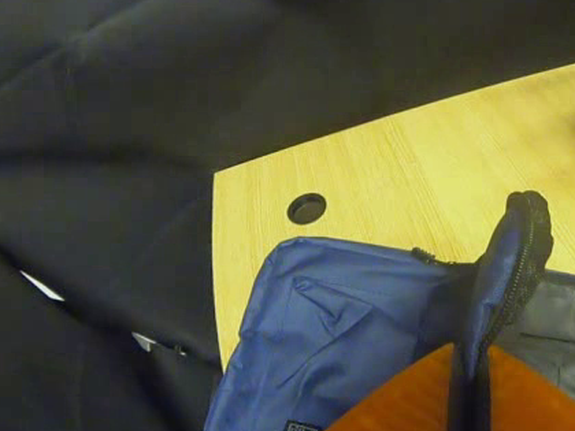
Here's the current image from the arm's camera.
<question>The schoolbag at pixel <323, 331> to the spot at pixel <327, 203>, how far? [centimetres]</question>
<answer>approximately 27.2 centimetres</answer>
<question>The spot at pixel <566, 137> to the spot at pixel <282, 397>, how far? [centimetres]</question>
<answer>approximately 53.4 centimetres</answer>
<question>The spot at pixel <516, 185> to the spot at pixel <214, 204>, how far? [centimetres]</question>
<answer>approximately 45.5 centimetres</answer>
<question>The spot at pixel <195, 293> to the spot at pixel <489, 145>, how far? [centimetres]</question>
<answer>approximately 64.2 centimetres</answer>
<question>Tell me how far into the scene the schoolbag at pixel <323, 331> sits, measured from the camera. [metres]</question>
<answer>approximately 0.377 metres</answer>
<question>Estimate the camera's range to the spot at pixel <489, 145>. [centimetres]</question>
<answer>approximately 56.6 centimetres</answer>
